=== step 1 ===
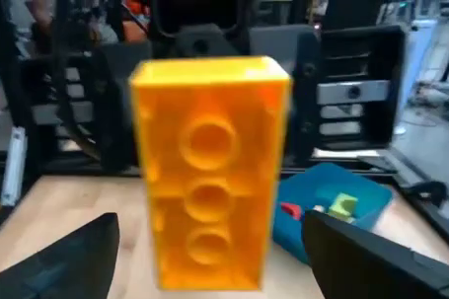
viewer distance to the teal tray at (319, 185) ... 23.4 inches.
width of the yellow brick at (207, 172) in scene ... 1.2 inches.
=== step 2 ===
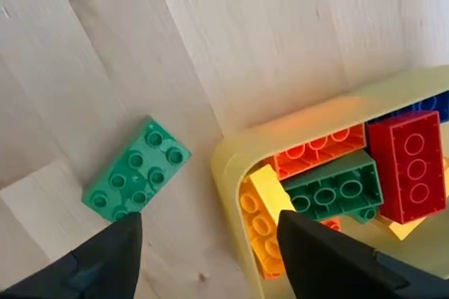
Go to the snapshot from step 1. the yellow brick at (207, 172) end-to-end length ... 2.5 inches.
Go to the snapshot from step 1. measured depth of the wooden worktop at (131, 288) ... 16.8 inches.
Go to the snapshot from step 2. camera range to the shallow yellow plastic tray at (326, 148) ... 8.3 inches.
